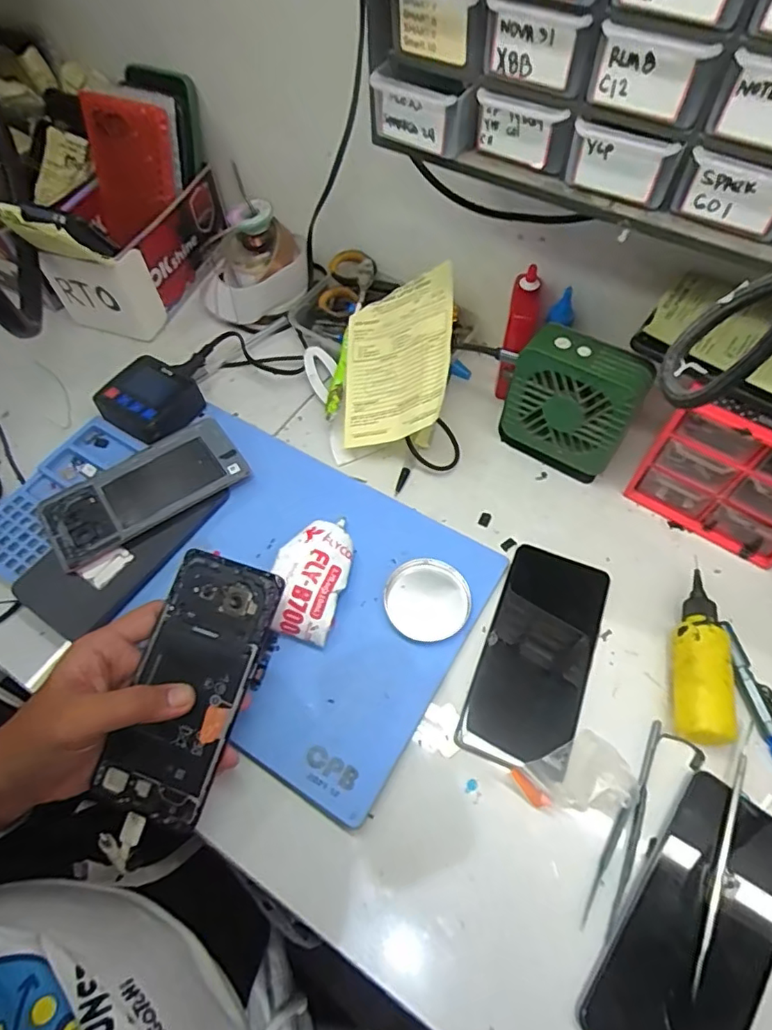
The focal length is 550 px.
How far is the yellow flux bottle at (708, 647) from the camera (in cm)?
39.0
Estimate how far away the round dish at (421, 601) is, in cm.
41.9
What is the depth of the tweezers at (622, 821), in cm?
34.9
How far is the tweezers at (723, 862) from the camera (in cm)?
33.7
